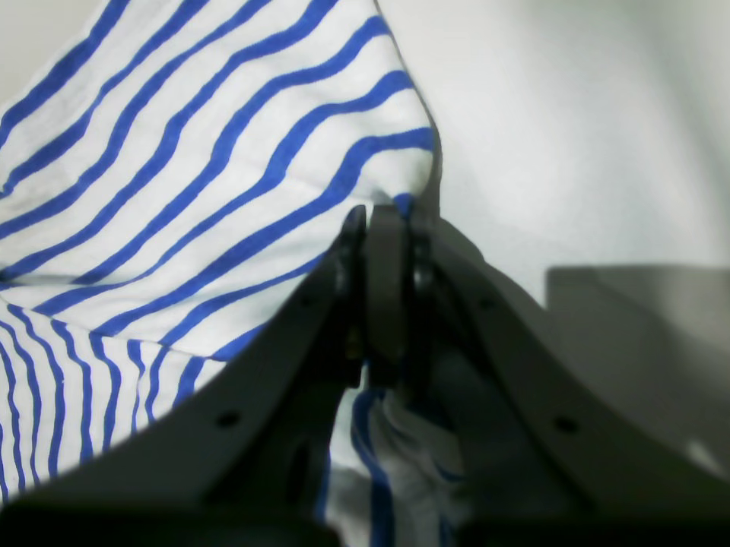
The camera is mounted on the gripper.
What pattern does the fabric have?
The fabric has blue stripes on a white background.

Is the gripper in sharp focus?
No, it's blurry.

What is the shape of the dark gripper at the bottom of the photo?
It has two arms that widen toward the bottom and come together at the top.

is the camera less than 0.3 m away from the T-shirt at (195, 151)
Yes.

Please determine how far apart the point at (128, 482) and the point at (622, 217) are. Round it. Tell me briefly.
Looks like 0.11 m.

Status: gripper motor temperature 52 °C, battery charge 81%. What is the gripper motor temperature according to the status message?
The gripper motor temperature is 52 °C.

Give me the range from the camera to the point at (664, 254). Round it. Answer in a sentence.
The camera is 0.09 m from the point at (664, 254).

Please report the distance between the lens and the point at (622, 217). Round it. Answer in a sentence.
The depth is 0.10 m.

